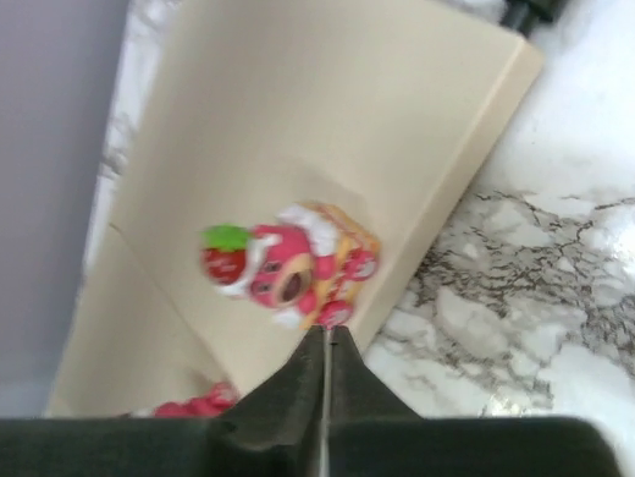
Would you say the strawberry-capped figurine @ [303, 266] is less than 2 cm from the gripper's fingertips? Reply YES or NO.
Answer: NO
